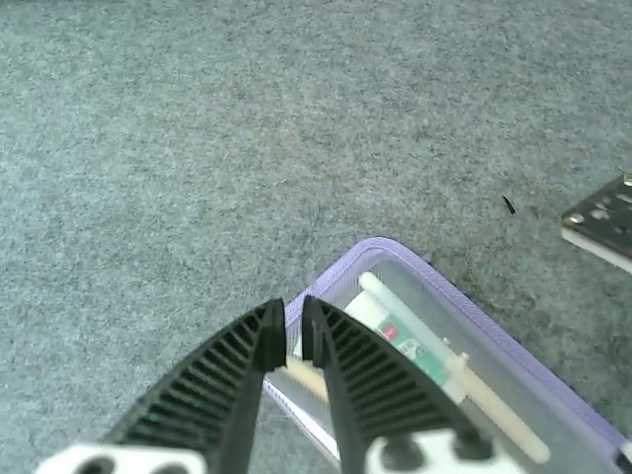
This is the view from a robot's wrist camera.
- Has the spot at (539, 302) got more than 0.4 m of space between it and the camera?
- No
- Say which is more distant from the camera: the spot at (420, 413) or the spot at (330, 287).
- The spot at (330, 287)
- For the spot at (379, 435) and the spot at (282, 447), which is farther from the camera?
- The spot at (282, 447)
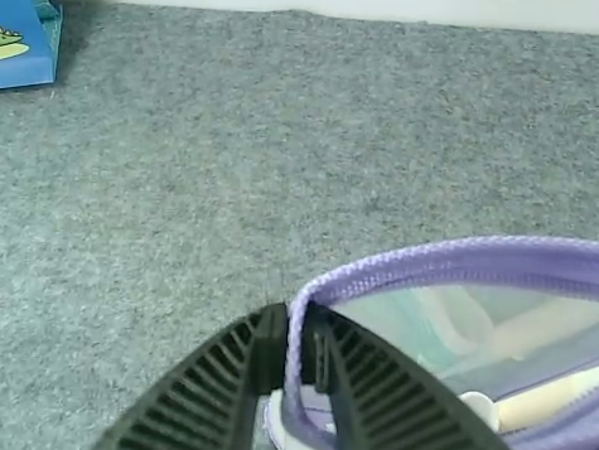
- Has the spot at (11, 380) got more than 0.74 m of space between it and the camera?
- No
- Say which is more distant from the camera: the spot at (353, 34) or the spot at (570, 213).
- The spot at (353, 34)
- For the spot at (194, 248) and the spot at (254, 100), which is farther from the camera?
- The spot at (254, 100)
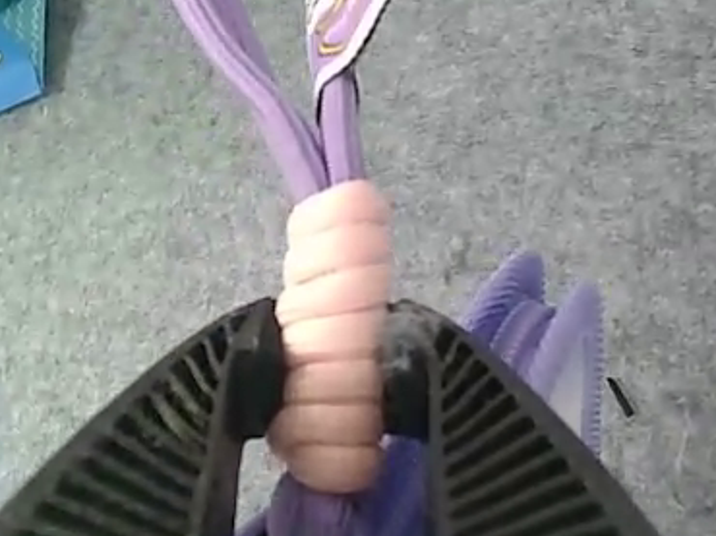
- Has the spot at (455, 457) got more than 0.21 m of space between it and the camera?
- No
- Say which is more distant from the camera: the spot at (544, 136) or the spot at (62, 151).
- The spot at (62, 151)
- For the spot at (91, 453) and the spot at (676, 35), which is farther from the camera?
- The spot at (676, 35)
